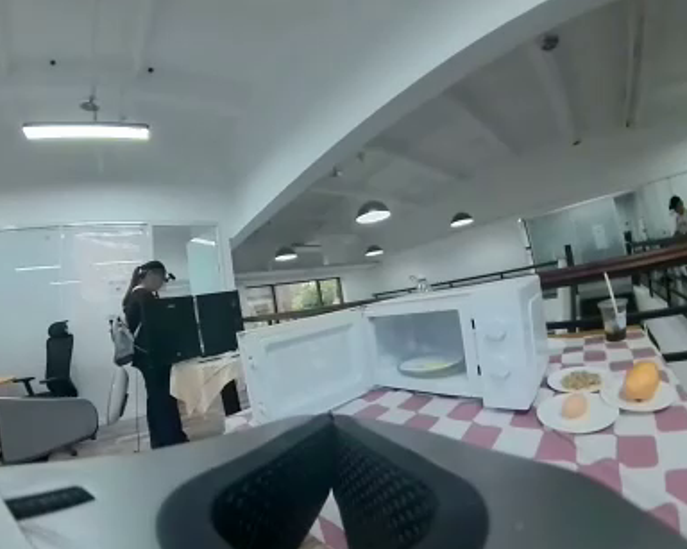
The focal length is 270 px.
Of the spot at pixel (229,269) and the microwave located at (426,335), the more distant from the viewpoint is the spot at pixel (229,269).
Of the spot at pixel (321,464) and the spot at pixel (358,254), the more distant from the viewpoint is the spot at pixel (358,254).
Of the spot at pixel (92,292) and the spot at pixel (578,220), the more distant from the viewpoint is the spot at pixel (578,220).
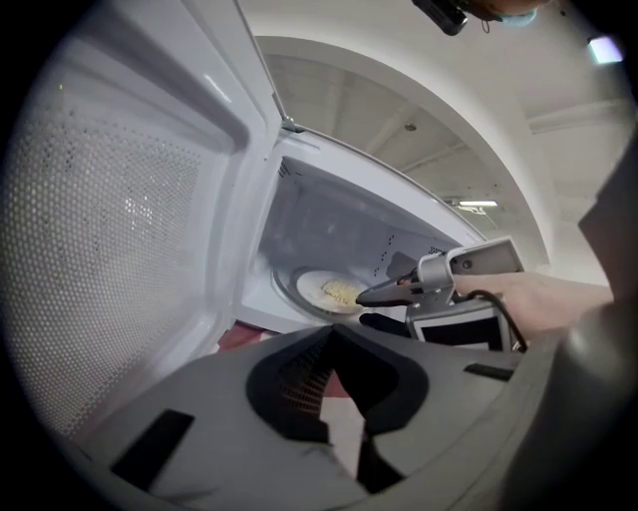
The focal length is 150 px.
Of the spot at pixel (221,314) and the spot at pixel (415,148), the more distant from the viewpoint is the spot at pixel (415,148).
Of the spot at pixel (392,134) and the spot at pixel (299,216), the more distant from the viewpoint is the spot at pixel (392,134).
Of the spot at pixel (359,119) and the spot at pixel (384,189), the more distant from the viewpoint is the spot at pixel (359,119).
